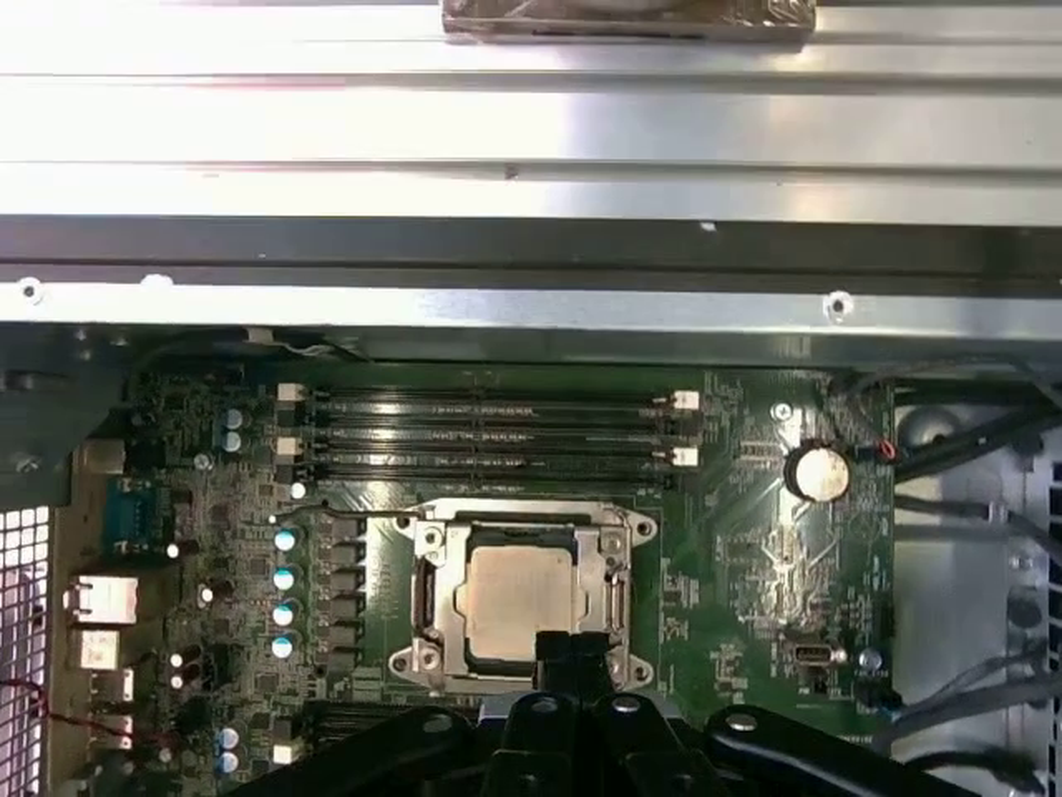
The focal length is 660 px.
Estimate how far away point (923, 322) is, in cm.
10.8
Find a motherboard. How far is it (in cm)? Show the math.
Position in the image: (349, 540)
Edge pixels: (78, 582), (891, 558)
Apparent size = √((891 - 78)² + (582 - 558)²) = 813 px
Actual size ≈ 30.2 cm
Distance from the camera = focal length × actual size / apparent size = 660 × 30.2 / 813 = 24.5 cm
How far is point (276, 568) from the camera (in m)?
0.260
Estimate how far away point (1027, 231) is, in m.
0.106
